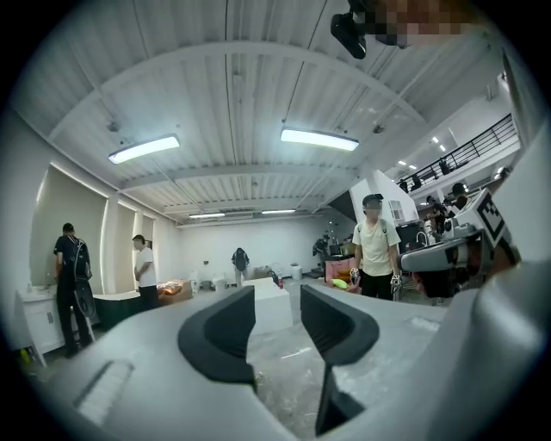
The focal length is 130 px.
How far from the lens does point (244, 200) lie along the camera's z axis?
12.879ft

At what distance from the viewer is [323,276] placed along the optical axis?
4418mm

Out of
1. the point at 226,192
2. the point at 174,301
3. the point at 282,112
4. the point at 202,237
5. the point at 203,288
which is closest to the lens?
the point at 282,112

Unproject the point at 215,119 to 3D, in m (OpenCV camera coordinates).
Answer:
(-0.768, -1.291, 1.289)

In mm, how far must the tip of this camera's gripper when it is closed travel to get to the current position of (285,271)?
5415

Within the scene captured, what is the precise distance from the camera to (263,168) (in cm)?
237.0

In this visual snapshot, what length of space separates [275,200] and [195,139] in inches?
114.24

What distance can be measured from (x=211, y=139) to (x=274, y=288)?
2649 mm

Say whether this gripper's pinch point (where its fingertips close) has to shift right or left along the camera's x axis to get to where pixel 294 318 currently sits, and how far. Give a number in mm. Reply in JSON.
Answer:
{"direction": "right", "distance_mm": 295}

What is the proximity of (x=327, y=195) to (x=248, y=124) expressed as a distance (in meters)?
3.370

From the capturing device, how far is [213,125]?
136.9 centimetres

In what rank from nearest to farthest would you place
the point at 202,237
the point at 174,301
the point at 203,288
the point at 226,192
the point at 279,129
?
1. the point at 279,129
2. the point at 174,301
3. the point at 226,192
4. the point at 203,288
5. the point at 202,237

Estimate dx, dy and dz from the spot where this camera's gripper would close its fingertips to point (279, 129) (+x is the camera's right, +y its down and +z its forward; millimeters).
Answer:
(28, -1375, 1517)

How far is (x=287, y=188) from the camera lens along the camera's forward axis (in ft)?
11.645

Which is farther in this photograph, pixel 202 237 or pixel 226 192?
pixel 202 237

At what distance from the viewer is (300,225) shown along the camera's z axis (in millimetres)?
5682

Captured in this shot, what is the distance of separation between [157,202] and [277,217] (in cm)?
424.0

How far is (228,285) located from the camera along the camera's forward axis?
457.7 centimetres

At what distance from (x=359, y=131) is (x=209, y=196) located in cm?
375.4

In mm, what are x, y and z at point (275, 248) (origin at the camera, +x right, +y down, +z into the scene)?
(-39, 1095, 5254)

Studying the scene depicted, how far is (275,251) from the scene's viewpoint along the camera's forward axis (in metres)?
5.222

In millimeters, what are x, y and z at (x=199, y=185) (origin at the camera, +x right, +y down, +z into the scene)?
(-1837, -862, 2751)

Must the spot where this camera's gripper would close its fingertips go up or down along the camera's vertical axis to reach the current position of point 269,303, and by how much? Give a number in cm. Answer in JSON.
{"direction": "down", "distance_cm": 115.7}

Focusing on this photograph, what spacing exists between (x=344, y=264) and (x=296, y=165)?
90.70 inches

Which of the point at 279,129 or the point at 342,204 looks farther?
the point at 342,204

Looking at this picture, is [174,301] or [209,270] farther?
[209,270]

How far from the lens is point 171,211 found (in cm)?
342.2
